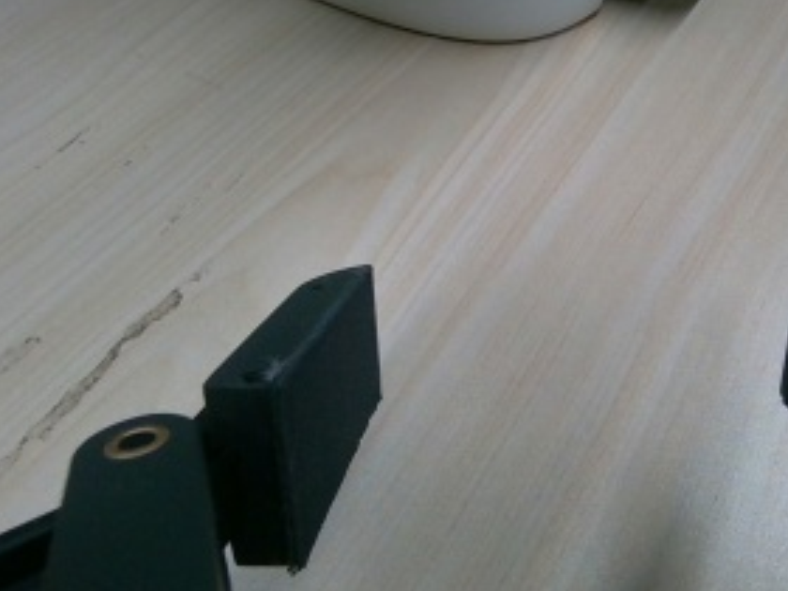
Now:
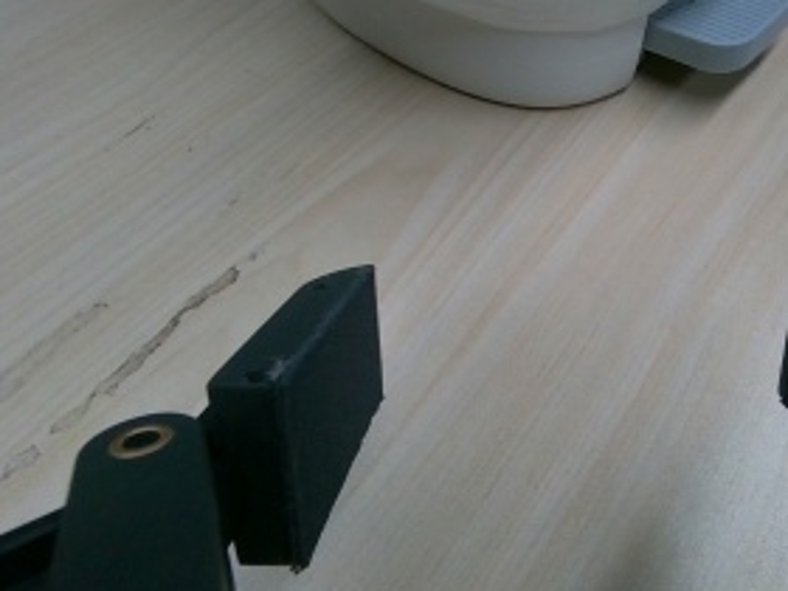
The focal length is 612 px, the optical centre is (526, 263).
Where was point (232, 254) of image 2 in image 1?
[174, 276]
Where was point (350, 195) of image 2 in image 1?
[300, 204]
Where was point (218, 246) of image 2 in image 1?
[159, 267]
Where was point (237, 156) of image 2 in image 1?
[179, 167]
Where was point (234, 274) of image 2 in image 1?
[177, 297]
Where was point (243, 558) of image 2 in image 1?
on the gripper
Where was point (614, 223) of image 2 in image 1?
[583, 220]
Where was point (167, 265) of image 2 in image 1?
[105, 292]
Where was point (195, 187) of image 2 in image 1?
[134, 203]
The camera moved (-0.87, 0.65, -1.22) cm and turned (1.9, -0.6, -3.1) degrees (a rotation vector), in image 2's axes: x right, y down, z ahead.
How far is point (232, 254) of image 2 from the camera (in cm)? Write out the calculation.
In image 1: (174, 276)
Lens distortion: small
Corrected for the turn = (174, 276) rotated by (-1.9, 0.6, 3.1) degrees = (181, 277)
Parallax in x = 181 - 232 = -51 px
Pixels from centre = 181 - 526 = -345 px
Depth = (focal length × move right - pixels from centre × move ahead) / parallax = (612 × (-0.87) - (-345) × (-1.22)) / (-51) = (-532.44 - 420.9) / (-51) = -953.34 / (-51) = 18.7 cm
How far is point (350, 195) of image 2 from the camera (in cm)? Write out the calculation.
In image 1: (300, 204)
Lens distortion: small
Corrected for the turn = (300, 204) rotated by (-1.9, 0.6, 3.1) degrees = (311, 213)
Parallax in x = 311 - 350 = -39 px
Pixels from centre = 311 - 526 = -215 px
Depth = (focal length × move right - pixels from centre × move ahead) / parallax = (612 × (-0.87) - (-215) × (-1.22)) / (-39) = (-532.44 - 262.3) / (-39) = -794.74 / (-39) = 20.4 cm
